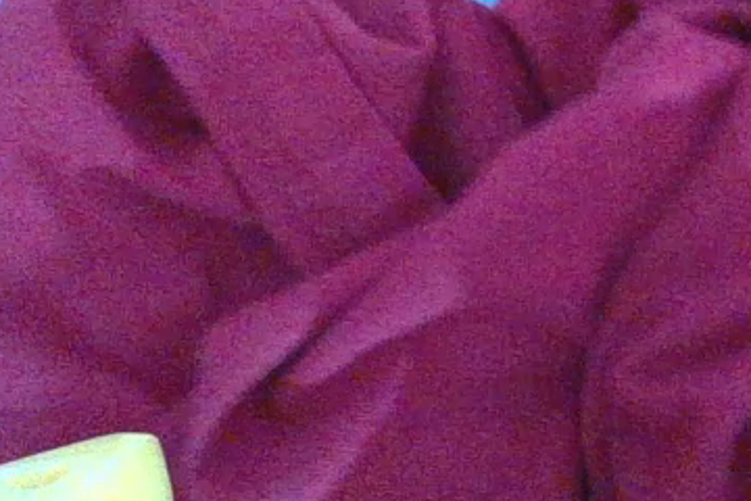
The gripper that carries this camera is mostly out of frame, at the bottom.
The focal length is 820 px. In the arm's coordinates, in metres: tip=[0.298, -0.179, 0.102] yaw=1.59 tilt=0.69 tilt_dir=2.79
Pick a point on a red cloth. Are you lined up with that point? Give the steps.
Red cloth: pixel (485, 305)
Where the gripper would land, going straight down: (424, 430)
Gap right in the picture ~ 0.008 m
Gap up in the picture ~ 0.020 m
Picture right, in the arm's axes = (cos(yaw), sin(yaw)) = (cos(1.59), sin(1.59)) = (-0.019, 1.000)
Picture up, in the arm's axes = (-sin(yaw), cos(yaw)) = (-1.000, -0.019)
Move = gap right * picture right + gap up * picture up = 0.008 * (-0.019, 1.000) + 0.020 * (-1.000, -0.019) = (-0.020, 0.008) m
Goal = tip + move = (0.298, -0.179) + (-0.020, 0.008) = (0.278, -0.171) m
Distance to move = sqrt((-0.020)**2 + 0.008**2) = 0.022 m
Lined up (within 0.02 m)? 0.022 >= 0.02, so no
